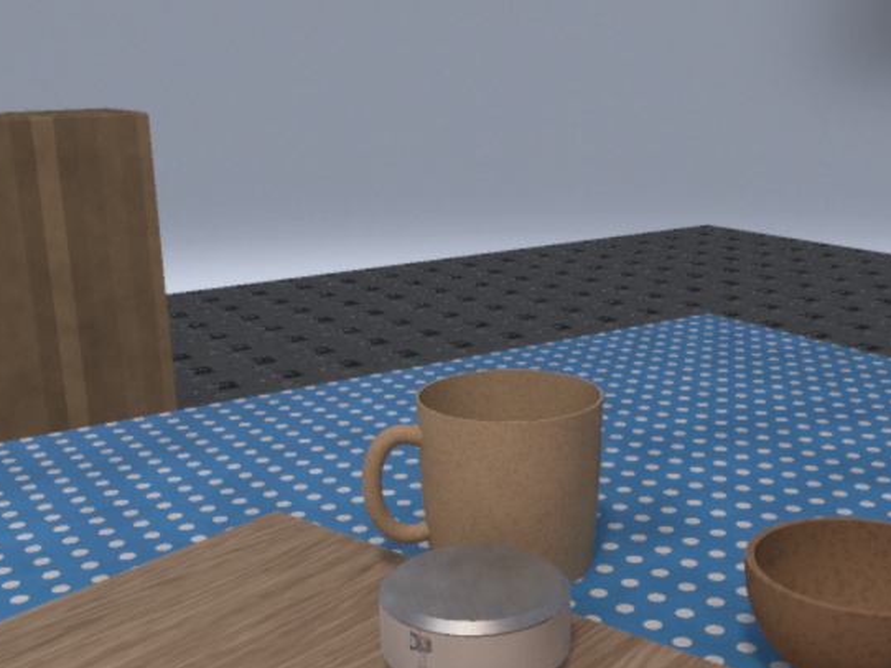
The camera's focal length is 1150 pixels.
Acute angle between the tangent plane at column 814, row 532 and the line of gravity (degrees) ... 3°
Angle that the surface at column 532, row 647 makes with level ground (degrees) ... 90°
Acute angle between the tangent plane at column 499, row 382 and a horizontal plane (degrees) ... 90°
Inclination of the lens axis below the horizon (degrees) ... 14°
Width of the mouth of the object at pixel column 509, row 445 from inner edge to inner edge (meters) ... 0.093m
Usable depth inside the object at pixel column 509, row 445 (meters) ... 0.089m
